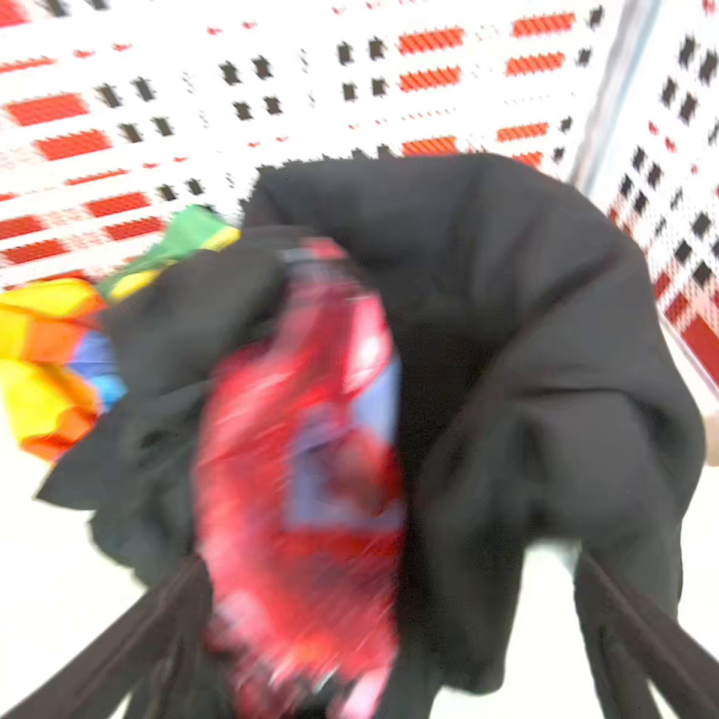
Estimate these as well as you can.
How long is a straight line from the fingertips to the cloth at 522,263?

approx 15.5 centimetres

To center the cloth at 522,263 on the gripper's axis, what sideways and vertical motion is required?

right: 6.6 centimetres; up: 3.4 centimetres

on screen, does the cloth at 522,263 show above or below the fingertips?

above

